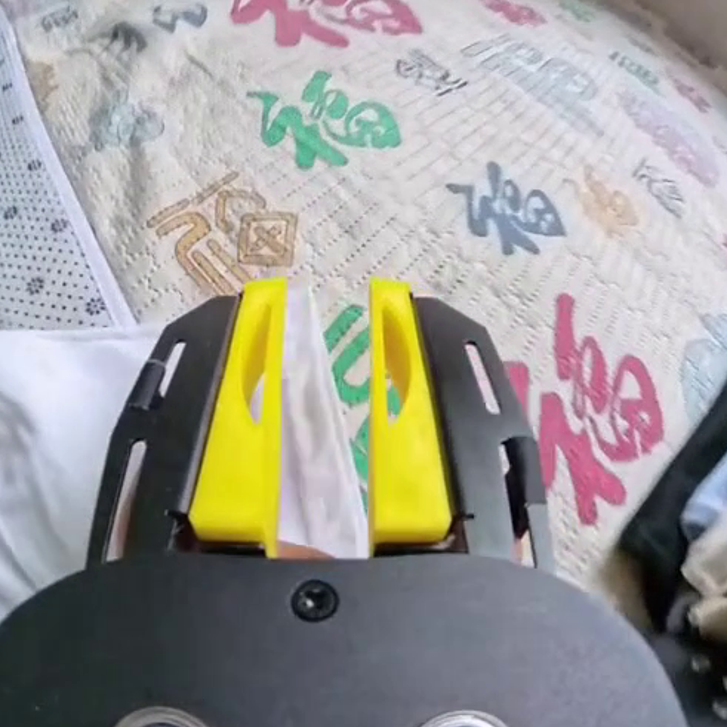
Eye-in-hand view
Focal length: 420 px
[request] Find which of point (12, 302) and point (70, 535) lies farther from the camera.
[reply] Point (12, 302).
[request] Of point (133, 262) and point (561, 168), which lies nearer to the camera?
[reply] Point (133, 262).
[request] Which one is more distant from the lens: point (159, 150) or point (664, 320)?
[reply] Point (664, 320).
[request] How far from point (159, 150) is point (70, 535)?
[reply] 33.7 centimetres.
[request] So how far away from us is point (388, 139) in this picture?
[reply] 39.5 centimetres.
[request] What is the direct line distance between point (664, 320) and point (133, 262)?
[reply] 51.9 centimetres.
